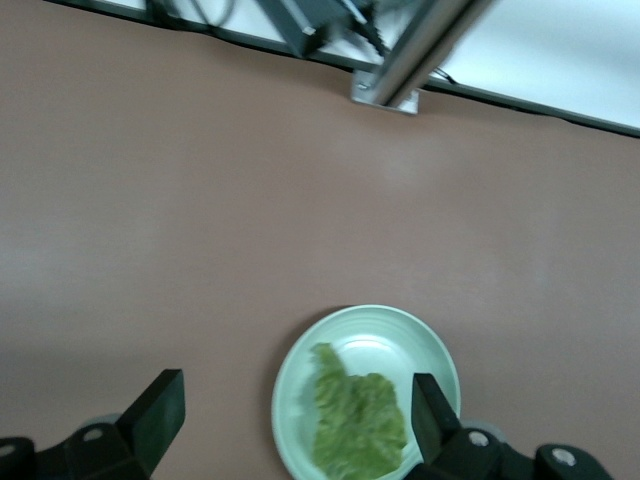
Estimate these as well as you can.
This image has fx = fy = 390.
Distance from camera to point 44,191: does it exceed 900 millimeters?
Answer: no
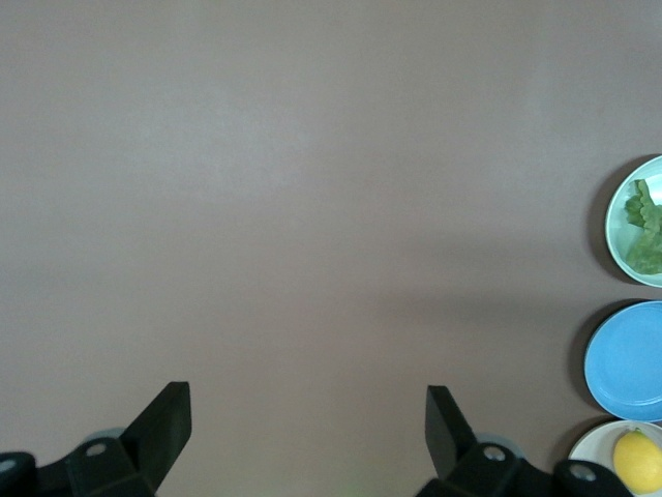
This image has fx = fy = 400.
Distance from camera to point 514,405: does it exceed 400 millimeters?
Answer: yes
